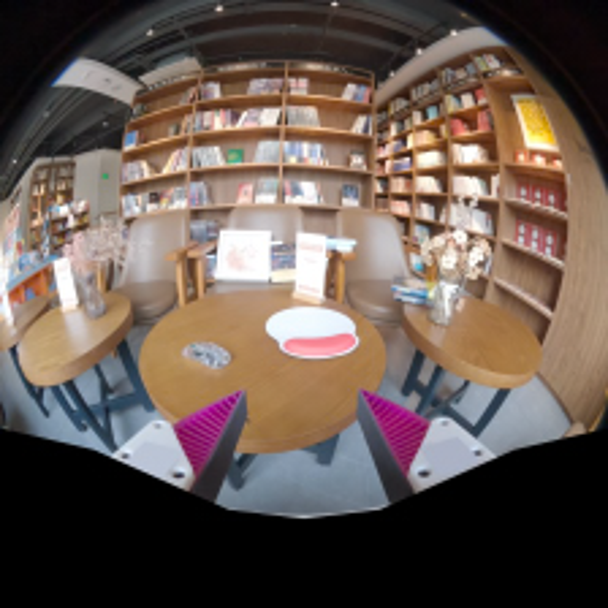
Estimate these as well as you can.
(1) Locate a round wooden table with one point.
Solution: column 294, row 386
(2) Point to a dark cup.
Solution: I don't see the dark cup anywhere in the frame.
